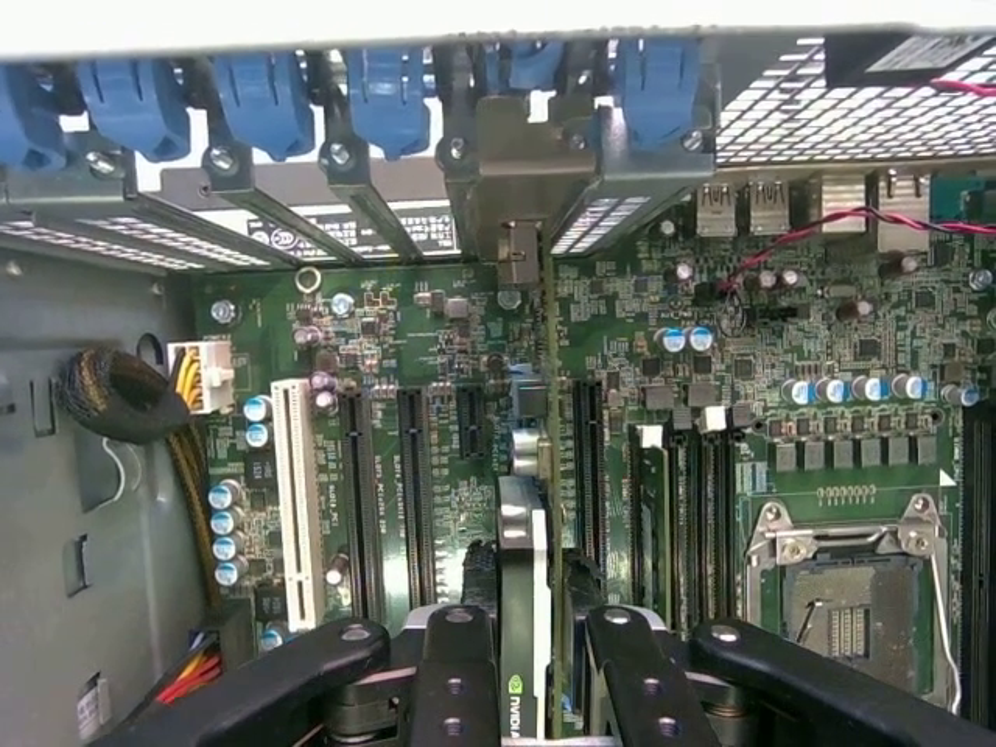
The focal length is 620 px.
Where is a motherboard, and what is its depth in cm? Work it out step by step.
Position in the image: (755, 439)
Edge pixels: (220, 414), (961, 470)
Apparent size = sqrt((961 - 220)**2 + (470 - 414)**2) = 743 px
True size ~ 27.0 cm
Depth = focal length * true size / apparent size = 620 * 27.0 / 743 = 22.5 cm
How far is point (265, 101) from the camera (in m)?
0.091
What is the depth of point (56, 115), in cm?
9.9
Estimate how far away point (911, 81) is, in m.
0.095
